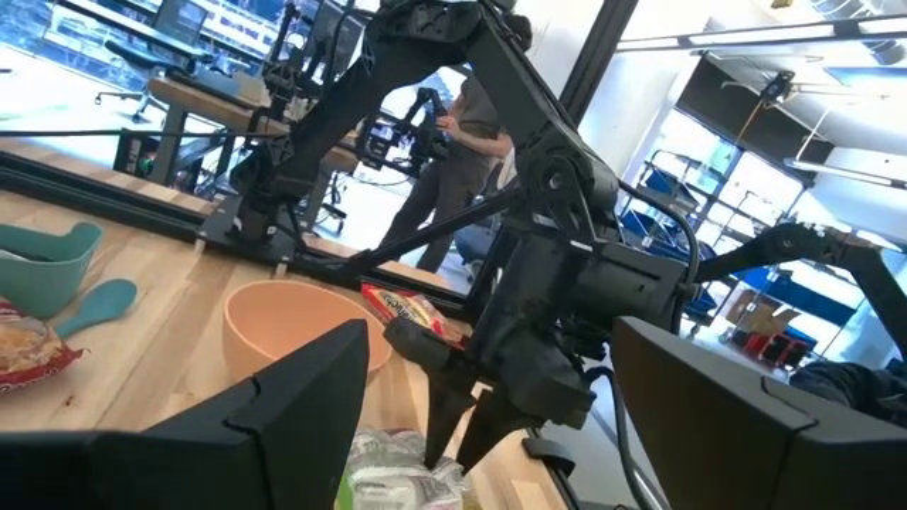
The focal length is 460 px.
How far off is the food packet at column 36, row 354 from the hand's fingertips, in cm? I'd put it at 35.9 centimetres.
